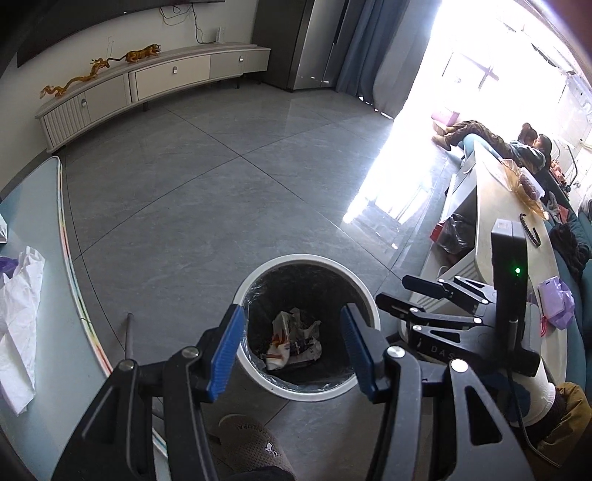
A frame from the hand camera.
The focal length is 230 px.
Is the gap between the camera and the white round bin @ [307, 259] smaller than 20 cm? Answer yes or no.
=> no
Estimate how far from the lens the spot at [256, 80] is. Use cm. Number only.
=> 165.9
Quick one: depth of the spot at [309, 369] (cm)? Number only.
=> 42.3
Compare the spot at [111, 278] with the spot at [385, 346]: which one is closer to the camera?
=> spot at [385, 346]
